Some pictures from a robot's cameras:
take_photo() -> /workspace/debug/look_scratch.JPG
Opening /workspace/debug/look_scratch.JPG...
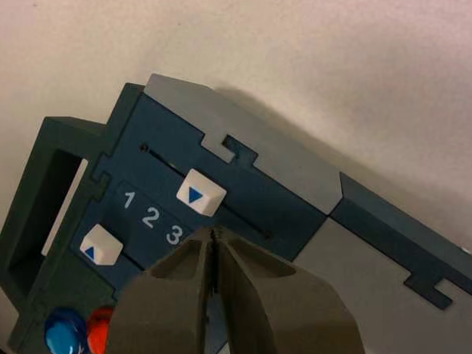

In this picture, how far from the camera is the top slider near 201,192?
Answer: I'd say 0.141 m.
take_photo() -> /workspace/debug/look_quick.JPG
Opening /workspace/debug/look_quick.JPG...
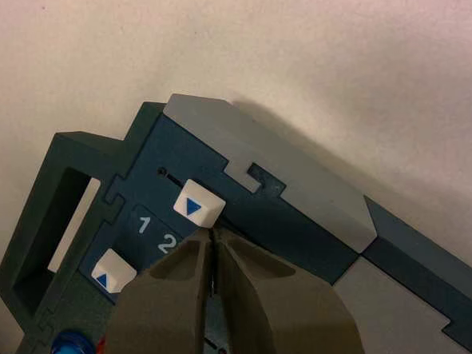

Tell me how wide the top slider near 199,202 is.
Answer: 0.019 m or so.
